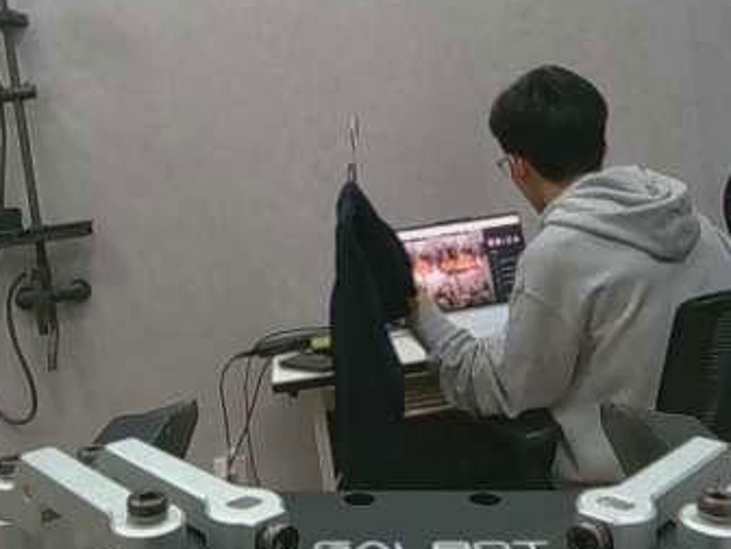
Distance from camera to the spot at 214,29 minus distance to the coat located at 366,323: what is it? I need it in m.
0.99
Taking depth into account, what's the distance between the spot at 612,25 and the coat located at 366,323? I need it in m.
1.50
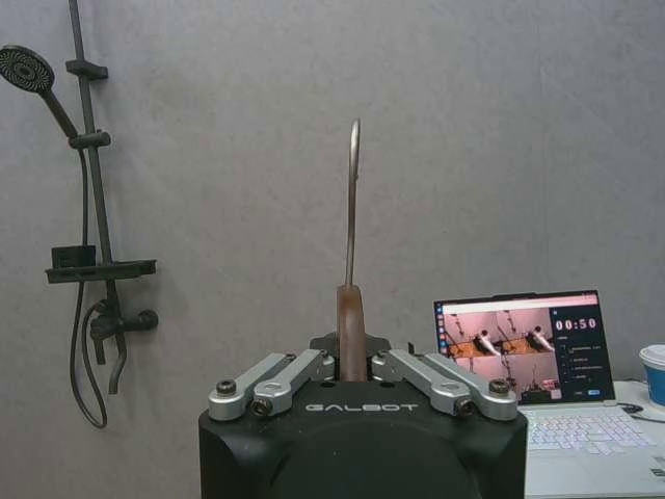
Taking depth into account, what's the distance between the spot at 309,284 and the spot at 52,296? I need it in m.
0.83
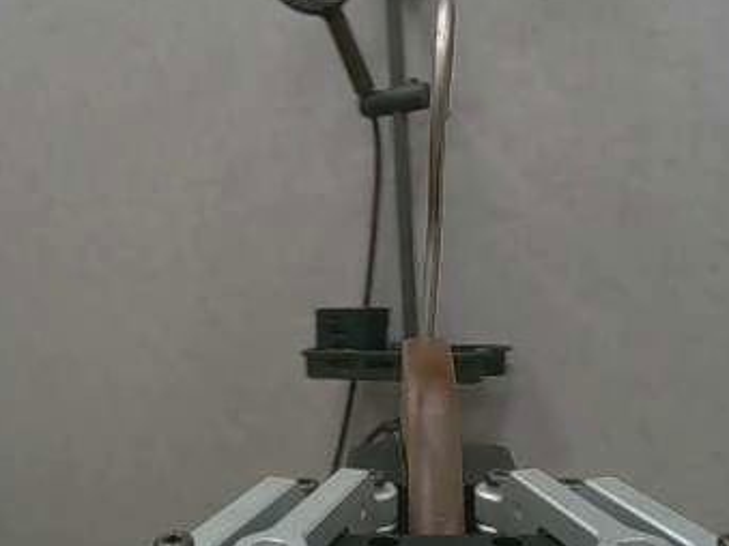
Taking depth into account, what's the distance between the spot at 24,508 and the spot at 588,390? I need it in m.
1.28
